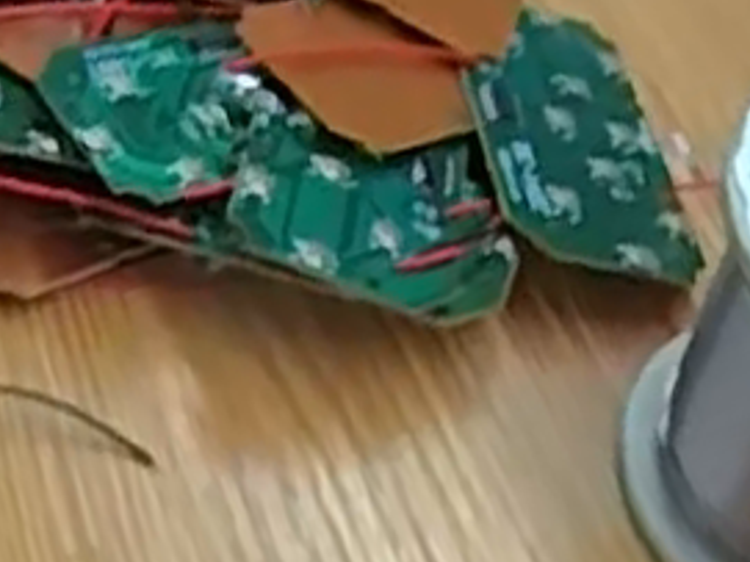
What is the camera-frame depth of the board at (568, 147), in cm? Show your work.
Edges: (525, 9), (634, 277)
Real size across the view ≈ 5.2 cm
Size in pixels = √((634 − 525)² + (277 − 9)²) = 289 px
Focal length ≈ 1790 px
Depth = focal length × real size / size in pixels = 1790 × 5.2 / 289 = 32.2 cm
